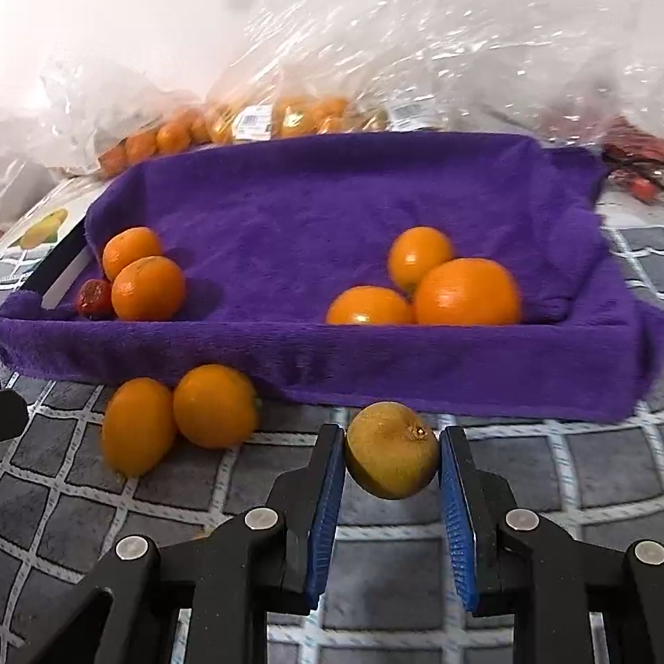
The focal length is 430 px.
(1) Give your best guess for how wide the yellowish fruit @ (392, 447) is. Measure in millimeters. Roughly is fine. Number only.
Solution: 23
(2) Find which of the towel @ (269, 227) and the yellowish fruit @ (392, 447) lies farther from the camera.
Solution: towel
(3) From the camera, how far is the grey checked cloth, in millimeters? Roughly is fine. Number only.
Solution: 97
